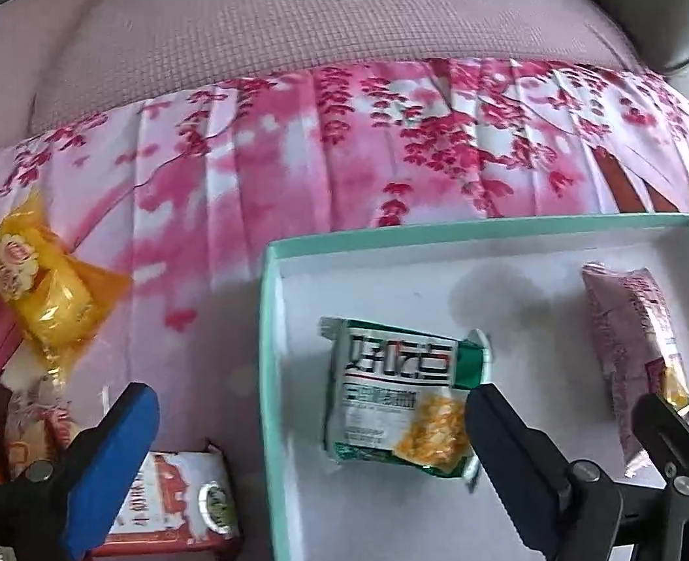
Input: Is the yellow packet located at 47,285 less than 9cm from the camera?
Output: No
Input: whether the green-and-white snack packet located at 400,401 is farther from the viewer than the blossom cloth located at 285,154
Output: No
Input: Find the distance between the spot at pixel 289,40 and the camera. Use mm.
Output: 293mm
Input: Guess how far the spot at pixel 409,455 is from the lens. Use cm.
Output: 13.8cm
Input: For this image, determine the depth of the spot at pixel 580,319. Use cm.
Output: 19.2cm
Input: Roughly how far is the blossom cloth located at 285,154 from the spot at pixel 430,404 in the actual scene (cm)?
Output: 16.4cm
